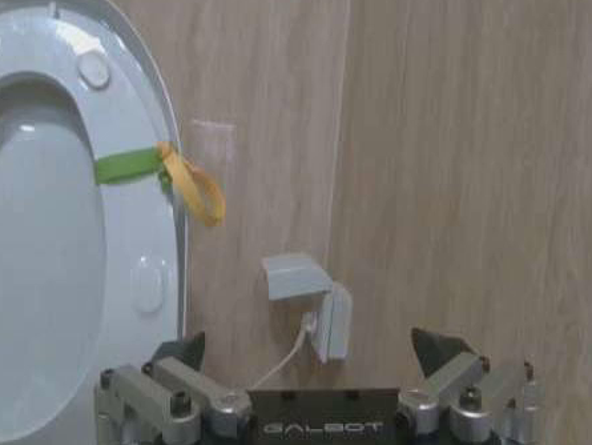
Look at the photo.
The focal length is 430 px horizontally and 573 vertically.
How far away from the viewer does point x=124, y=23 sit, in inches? 21.5 inches from the camera.
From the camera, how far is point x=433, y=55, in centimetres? The depth is 57.9 centimetres.
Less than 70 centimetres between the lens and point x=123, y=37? Yes.
